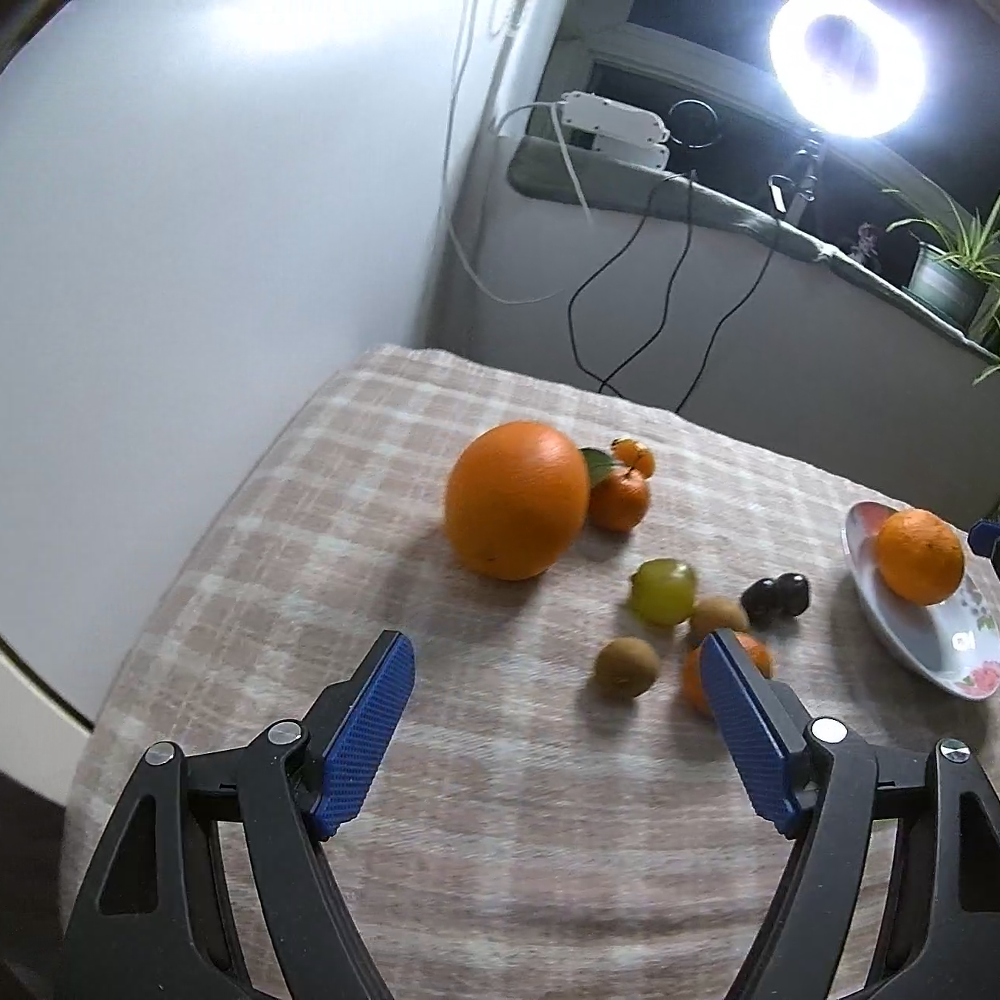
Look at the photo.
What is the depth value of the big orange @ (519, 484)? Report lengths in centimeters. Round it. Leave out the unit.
19
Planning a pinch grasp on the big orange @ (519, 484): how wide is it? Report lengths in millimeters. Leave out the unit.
63
